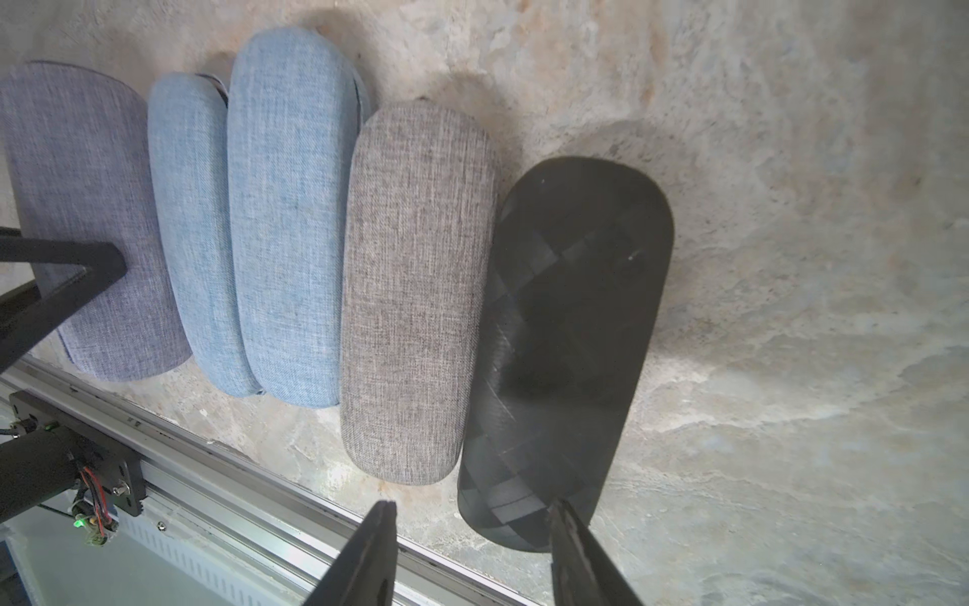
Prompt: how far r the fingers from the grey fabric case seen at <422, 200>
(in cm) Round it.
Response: It measures 10 cm.

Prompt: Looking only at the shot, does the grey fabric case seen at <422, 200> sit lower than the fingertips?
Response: No.

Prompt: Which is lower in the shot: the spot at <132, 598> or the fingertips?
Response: In the shot, the spot at <132, 598> appears lower than the fingertips.

